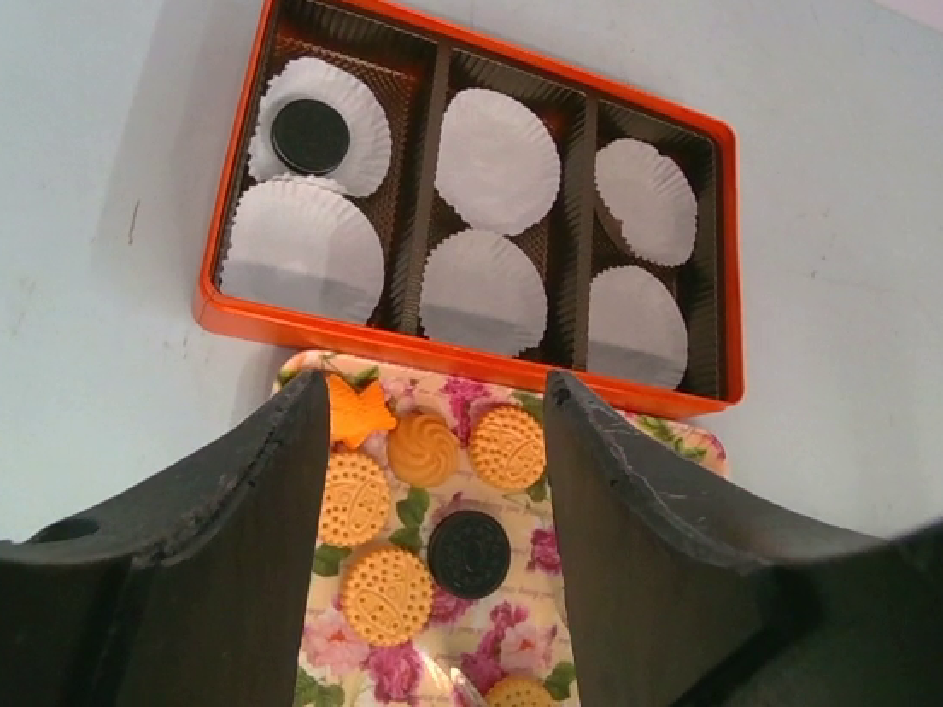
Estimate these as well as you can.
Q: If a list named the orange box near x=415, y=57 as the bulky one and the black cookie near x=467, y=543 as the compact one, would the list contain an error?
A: No
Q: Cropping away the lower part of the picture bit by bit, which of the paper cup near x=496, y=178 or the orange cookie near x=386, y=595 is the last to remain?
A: The paper cup
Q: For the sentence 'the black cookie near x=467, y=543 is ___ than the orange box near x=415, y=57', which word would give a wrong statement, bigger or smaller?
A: Bigger
